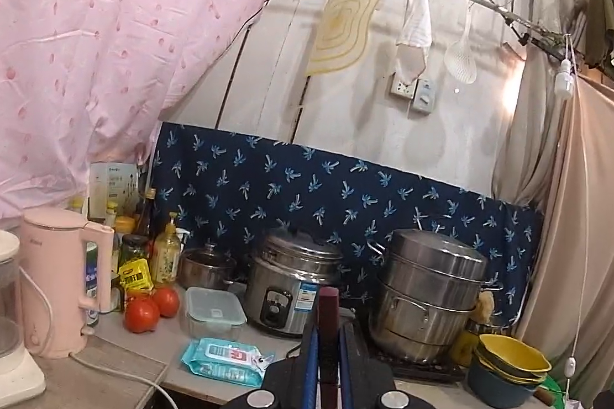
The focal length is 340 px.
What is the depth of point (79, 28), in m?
0.460
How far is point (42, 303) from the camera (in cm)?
39.7
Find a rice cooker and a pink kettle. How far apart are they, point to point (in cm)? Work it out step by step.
Rice cooker: at (292, 265), depth ≈ 85.1 cm
Pink kettle: at (55, 235), depth ≈ 40.3 cm
Gap across the image ≈ 34.0 cm
Depth gap = 85.1 - 40.3 = 44.8 cm
Distance = √(gap across the image² + depth gap²) = √(34.0² + 44.8²) = 56.2 cm
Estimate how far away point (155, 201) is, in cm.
107.0
